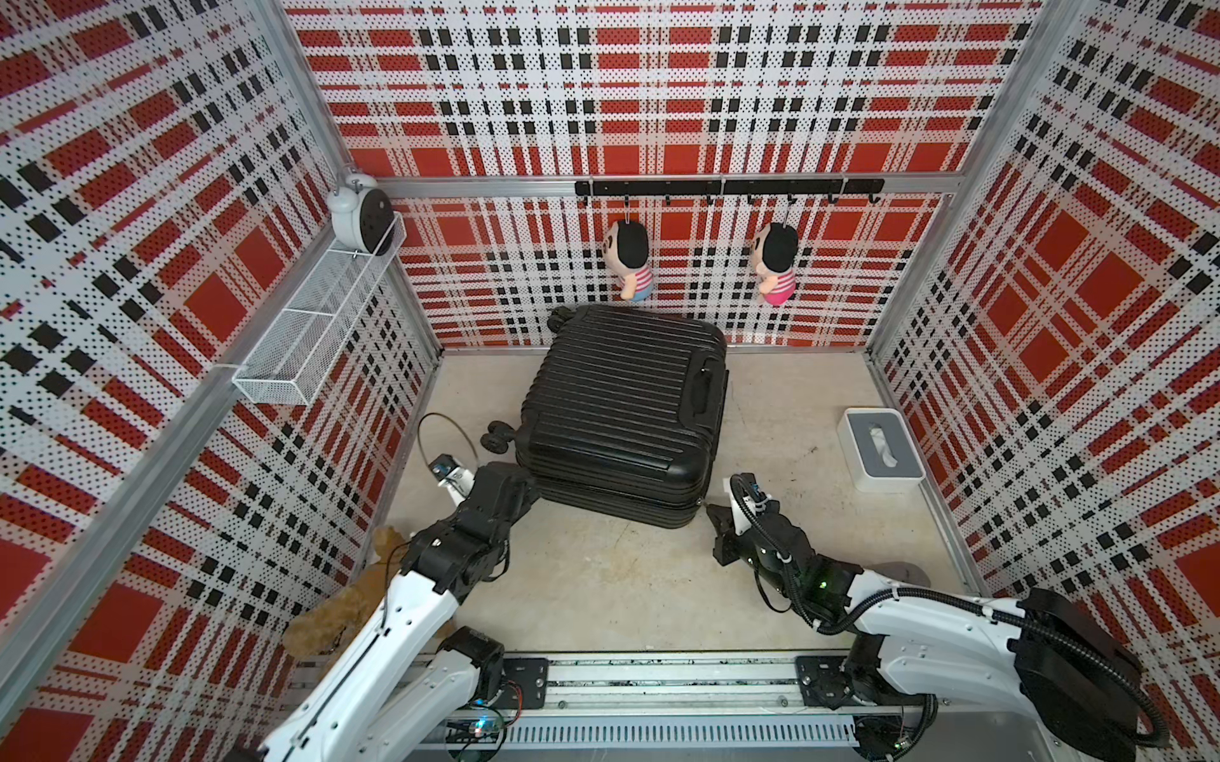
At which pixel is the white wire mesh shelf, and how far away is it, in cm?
(295, 357), 70.5 cm
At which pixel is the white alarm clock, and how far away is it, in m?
(363, 214), 0.794 m
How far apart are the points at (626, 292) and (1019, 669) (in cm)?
82.8
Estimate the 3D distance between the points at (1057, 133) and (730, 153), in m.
0.515
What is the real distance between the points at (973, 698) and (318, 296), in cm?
110.0
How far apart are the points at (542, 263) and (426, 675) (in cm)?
83.1
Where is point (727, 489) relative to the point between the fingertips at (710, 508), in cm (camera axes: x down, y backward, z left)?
-5.0, 7.6, -1.7
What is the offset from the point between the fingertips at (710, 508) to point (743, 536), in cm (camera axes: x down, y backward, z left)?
1.8, 10.5, -3.6
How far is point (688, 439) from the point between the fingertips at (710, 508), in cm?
13.1
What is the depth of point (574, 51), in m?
0.756
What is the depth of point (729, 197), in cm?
96.5
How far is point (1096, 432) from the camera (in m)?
0.680
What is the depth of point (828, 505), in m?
0.950
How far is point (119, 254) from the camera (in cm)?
51.5
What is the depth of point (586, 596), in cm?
85.2
